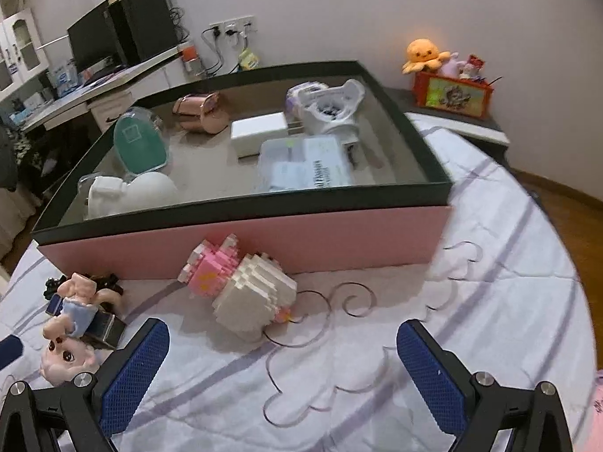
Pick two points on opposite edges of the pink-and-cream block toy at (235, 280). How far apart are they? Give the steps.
Actual size ≈ 5.2 cm
Edges: (200, 243), (274, 321)
Size in the image = √((274 − 200)² + (321 − 243)²) = 108 px
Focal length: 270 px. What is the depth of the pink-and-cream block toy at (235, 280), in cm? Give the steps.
Depth = focal length × actual size ÷ size in the image = 270 × 5.2 ÷ 108 = 13.0 cm
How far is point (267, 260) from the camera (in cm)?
13.3
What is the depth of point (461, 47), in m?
0.762
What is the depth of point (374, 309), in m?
0.137
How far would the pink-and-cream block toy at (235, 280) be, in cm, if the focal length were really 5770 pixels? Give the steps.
Depth = focal length × actual size ÷ size in the image = 5770 × 5.2 ÷ 108 = 277.8 cm
